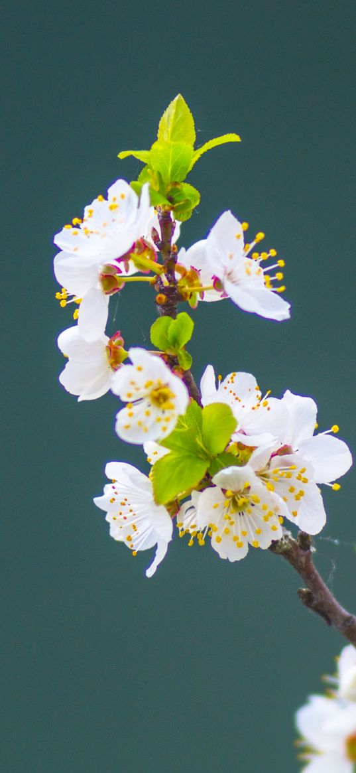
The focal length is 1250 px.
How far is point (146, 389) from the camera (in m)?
0.271
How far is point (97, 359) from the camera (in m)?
0.306
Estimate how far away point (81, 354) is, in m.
0.306
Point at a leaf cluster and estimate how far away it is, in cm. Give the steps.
Pixel: (174, 160)
Endpoints: (164, 207), (181, 96)
Apparent size = sqrt((181 - 164)^2 + (207 - 96)^2) = 112 px
Physical size: about 2.7 cm
Distance = focal length * physical size / apparent size = 1250 * 2.7 / 112 = 30.1 cm
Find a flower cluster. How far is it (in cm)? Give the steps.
Pixel: (158, 390)
Endpoints: (123, 154), (243, 557)
Apparent size = sqrt((243 - 123)^2 + (557 - 154)^2) = 420 px
Physical size: about 9.8 cm
Distance = focal length * physical size / apparent size = 1250 * 9.8 / 420 = 29.2 cm
